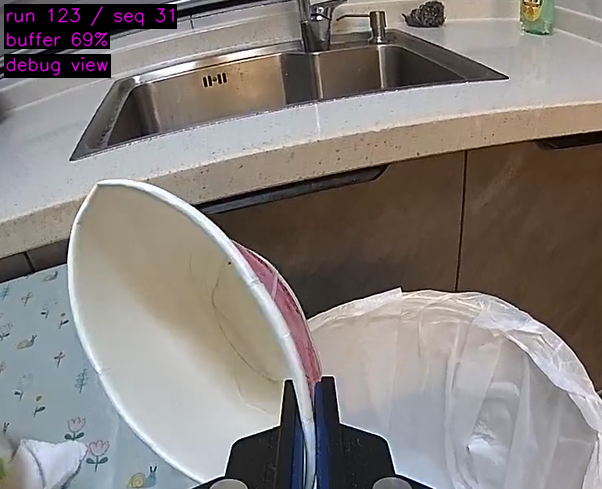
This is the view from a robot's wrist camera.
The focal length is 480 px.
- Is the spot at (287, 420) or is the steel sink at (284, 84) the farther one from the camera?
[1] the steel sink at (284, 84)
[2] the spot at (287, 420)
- 1
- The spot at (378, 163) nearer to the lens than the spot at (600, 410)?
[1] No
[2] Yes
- 1
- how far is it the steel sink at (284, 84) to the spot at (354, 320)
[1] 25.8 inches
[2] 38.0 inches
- 1
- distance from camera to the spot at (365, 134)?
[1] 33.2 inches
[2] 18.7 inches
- 2
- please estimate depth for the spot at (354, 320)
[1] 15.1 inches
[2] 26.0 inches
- 1
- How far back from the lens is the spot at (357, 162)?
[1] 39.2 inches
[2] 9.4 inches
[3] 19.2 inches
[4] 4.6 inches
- 3
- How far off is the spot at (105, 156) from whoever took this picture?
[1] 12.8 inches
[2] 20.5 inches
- 2
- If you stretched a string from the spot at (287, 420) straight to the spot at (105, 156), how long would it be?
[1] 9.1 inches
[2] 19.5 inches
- 2
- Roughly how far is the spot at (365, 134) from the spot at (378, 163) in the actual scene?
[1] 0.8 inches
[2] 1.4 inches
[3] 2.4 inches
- 2
